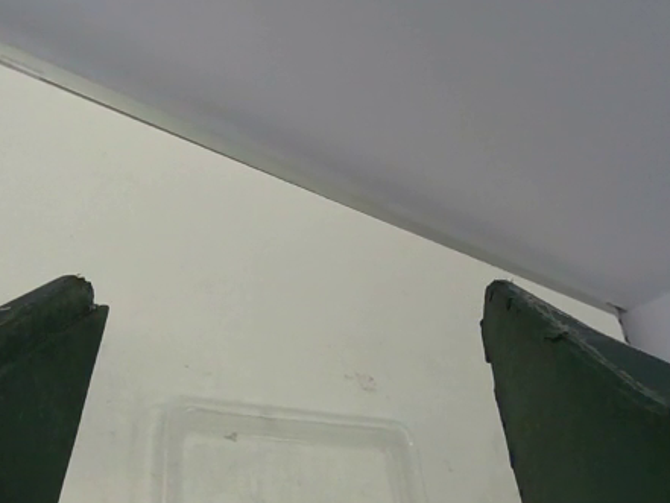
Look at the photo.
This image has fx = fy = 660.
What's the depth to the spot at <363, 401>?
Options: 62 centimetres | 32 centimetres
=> 62 centimetres
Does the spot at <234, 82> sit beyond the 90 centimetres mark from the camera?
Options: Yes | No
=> No
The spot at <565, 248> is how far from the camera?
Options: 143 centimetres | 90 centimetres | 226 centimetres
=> 90 centimetres
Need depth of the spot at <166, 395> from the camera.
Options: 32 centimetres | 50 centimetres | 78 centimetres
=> 50 centimetres
